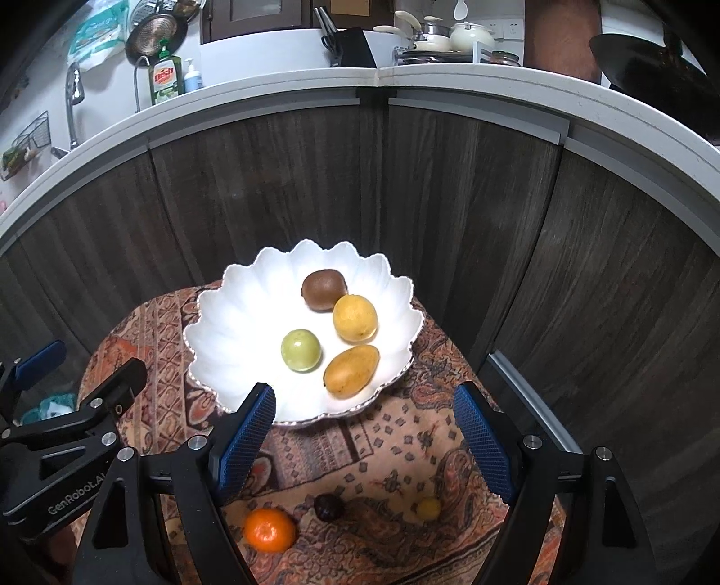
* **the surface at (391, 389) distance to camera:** 0.307 m
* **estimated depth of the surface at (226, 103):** 0.315 m
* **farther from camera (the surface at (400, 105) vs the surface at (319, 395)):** the surface at (400, 105)
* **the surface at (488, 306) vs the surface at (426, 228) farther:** the surface at (426, 228)
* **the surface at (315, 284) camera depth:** 0.362 m
